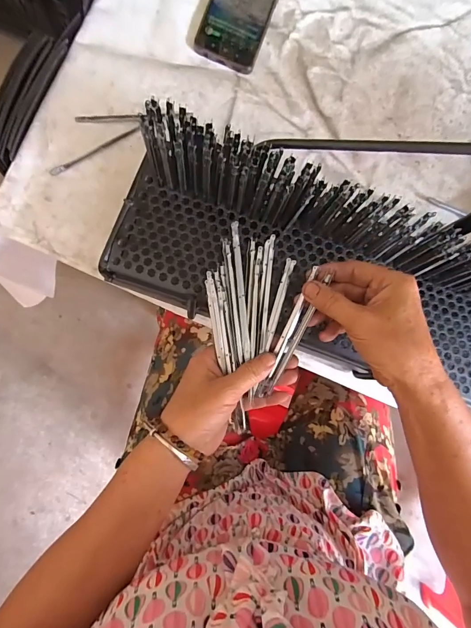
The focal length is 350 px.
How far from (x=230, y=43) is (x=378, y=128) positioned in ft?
0.698

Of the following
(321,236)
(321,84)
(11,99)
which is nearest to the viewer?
(321,236)

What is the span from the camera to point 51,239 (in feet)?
1.304

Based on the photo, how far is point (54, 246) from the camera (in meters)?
0.397

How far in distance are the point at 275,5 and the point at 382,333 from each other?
460 mm

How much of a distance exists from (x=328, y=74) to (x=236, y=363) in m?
0.392

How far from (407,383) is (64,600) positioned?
305 millimetres

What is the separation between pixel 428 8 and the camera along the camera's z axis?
0.505m

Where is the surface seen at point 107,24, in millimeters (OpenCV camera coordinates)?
(-150, -340, 439)

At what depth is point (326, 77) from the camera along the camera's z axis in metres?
0.455

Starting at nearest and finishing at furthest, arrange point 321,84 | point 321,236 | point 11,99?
1. point 321,236
2. point 11,99
3. point 321,84

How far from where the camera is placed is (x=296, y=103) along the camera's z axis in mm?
457

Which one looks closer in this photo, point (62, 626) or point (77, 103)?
point (62, 626)

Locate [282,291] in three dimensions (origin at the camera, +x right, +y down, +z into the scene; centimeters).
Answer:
(4.5, -1.9, 32.8)

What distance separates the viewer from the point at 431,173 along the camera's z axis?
1.564ft

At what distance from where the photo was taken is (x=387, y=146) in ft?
0.919

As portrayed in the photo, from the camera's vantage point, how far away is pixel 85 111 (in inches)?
16.51

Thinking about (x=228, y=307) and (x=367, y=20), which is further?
(x=367, y=20)

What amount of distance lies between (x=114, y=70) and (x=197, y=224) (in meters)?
0.238

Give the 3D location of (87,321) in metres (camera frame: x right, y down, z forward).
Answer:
(-0.412, 0.025, 0.987)

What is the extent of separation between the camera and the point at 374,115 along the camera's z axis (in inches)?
18.02

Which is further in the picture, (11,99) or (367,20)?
(367,20)

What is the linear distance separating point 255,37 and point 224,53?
0.044 meters
